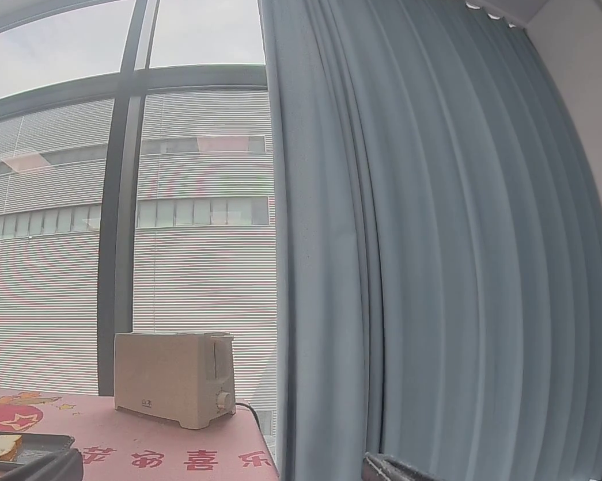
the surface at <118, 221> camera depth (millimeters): 898
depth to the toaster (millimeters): 440
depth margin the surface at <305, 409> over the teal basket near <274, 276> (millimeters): Teal basket not visible
